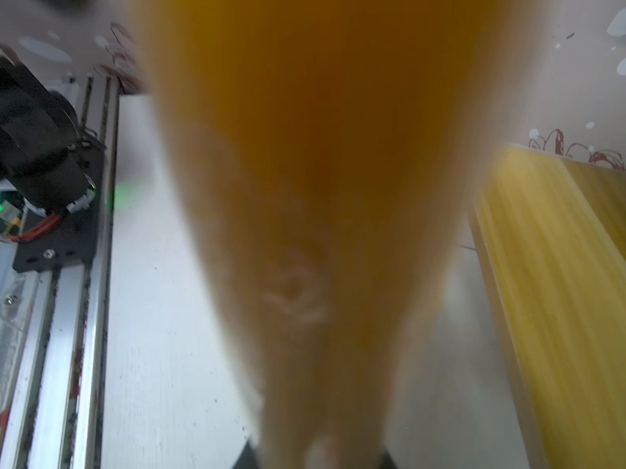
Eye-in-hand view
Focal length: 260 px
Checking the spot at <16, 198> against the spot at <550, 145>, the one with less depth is the spot at <16, 198>.
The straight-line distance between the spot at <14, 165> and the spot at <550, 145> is 31.4 in.
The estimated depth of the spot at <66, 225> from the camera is 12.8 in.
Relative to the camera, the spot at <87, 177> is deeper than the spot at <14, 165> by 4.1 in.
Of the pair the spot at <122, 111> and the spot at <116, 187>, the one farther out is the spot at <122, 111>.
